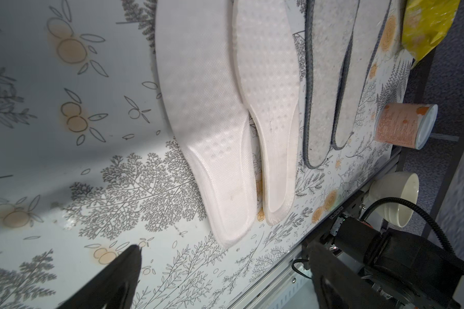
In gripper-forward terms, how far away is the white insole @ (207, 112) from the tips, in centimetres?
7.4cm
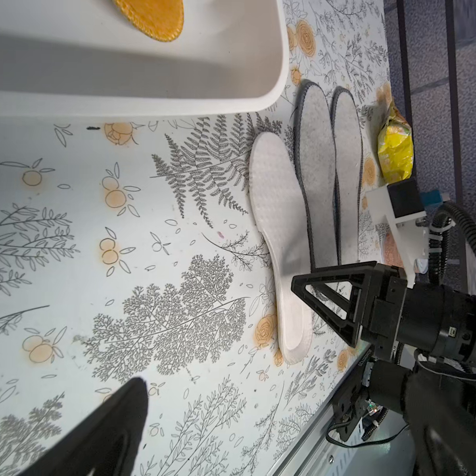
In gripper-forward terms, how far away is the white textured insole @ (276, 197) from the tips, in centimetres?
21.1cm
